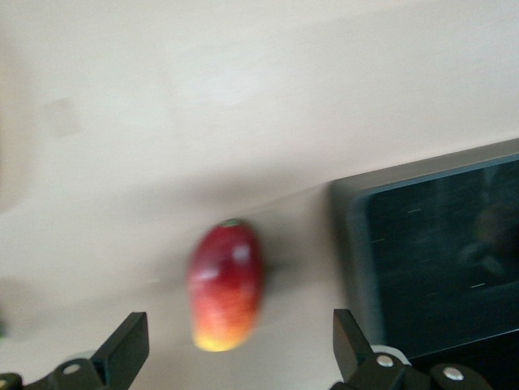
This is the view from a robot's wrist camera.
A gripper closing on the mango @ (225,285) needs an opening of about 0.065 metres.
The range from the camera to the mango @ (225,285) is 0.258 metres.
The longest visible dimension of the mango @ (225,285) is 0.116 metres.
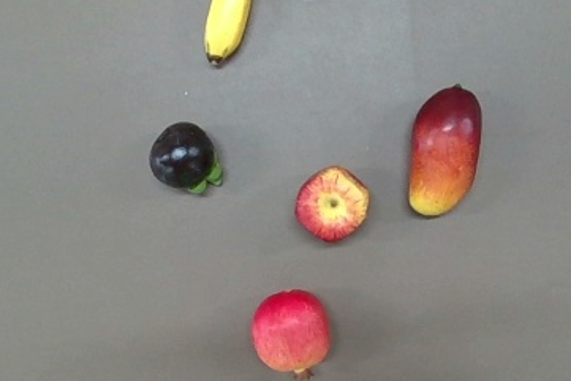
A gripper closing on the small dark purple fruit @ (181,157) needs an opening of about 0.057 metres.
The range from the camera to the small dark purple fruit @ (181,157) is 0.563 metres.
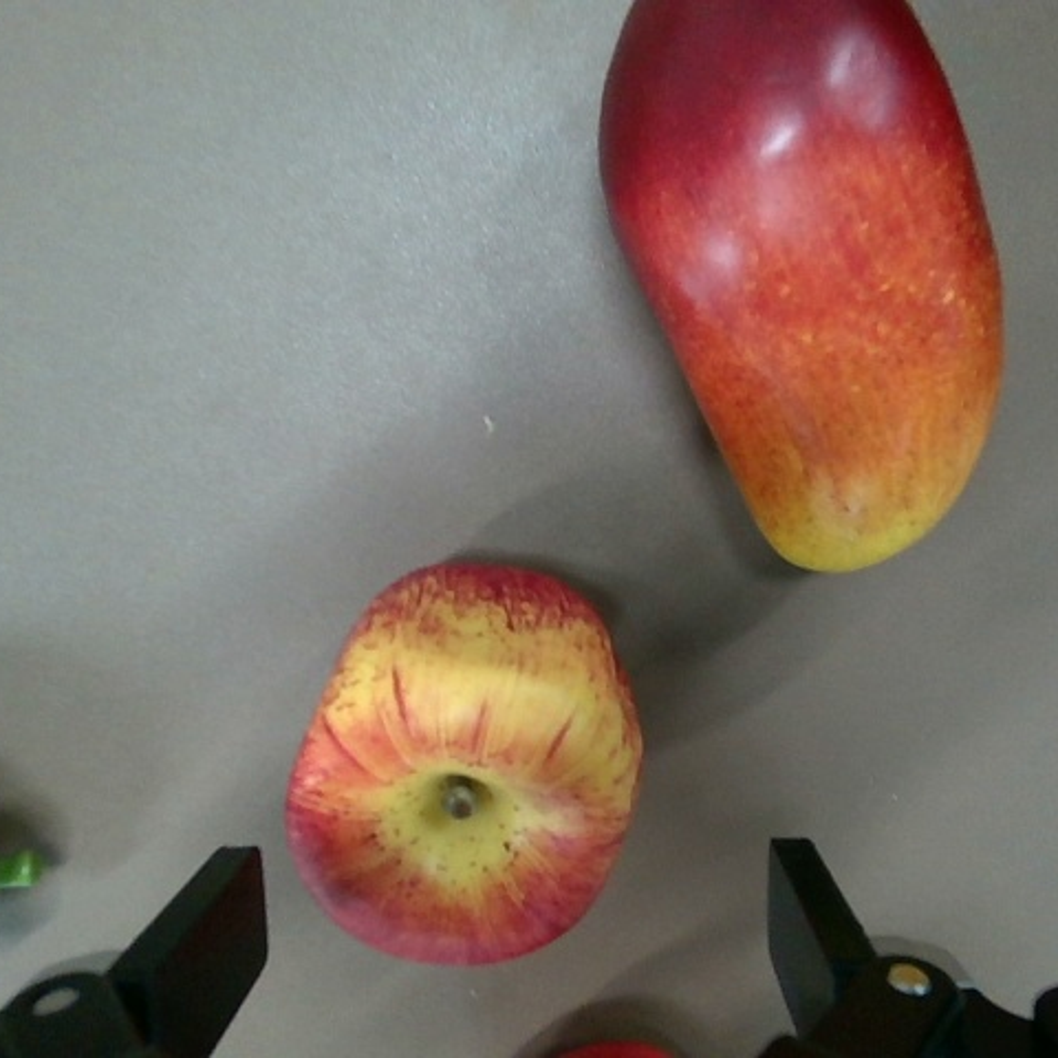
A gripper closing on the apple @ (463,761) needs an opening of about 0.058 metres.
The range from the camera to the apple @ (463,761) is 0.145 metres.
